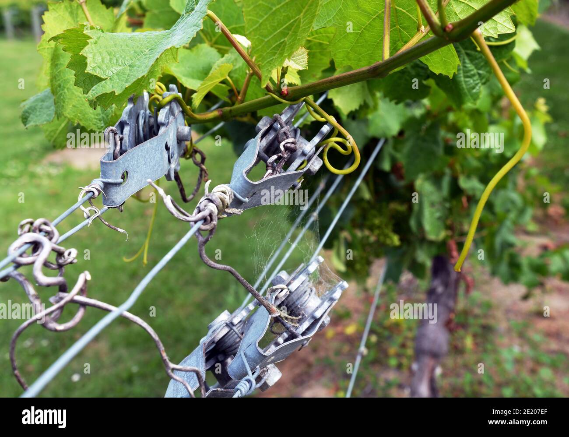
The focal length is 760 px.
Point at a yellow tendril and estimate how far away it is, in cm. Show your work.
Location: (512, 160)
Endpoints: (460, 271), (480, 33)
Span in pixels = √((480 - 460)² + (271 - 33)²) = 239 px
Real span ≈ 18.0 cm
Depth = focal length · real span / span in pixels = 760 · 18.0 / 239 = 57.2 cm
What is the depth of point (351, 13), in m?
0.64
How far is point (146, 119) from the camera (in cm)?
61.7
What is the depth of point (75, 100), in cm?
70.5
